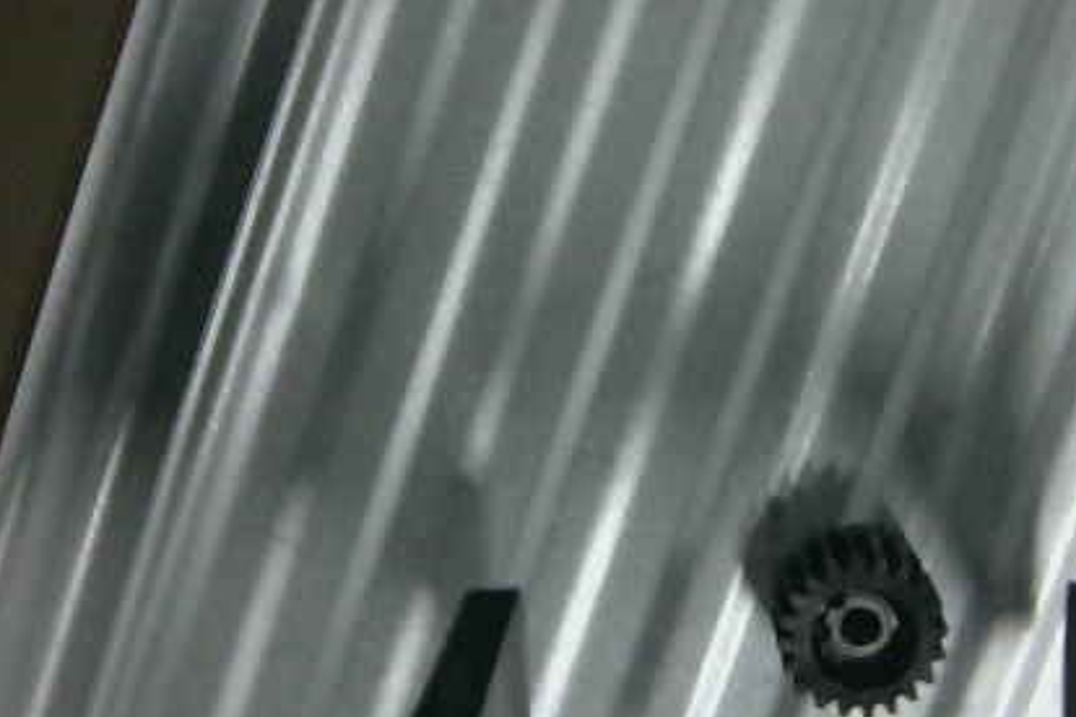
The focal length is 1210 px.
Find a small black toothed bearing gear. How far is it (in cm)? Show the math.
Pixel: (856, 601)
Edge pixels: (835, 528), (879, 705)
Size in pixels = sqrt((879 - 835)**2 + (705 - 528)**2) = 182 px
Actual size ~ 2.3 cm
Distance = focal length * actual size / size in pixels = 1210 * 2.3 / 182 = 15.3 cm
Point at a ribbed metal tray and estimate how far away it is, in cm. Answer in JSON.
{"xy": [913, 48], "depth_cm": 15.9}
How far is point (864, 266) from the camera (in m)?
0.161
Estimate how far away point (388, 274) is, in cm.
16.1
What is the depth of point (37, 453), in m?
0.161
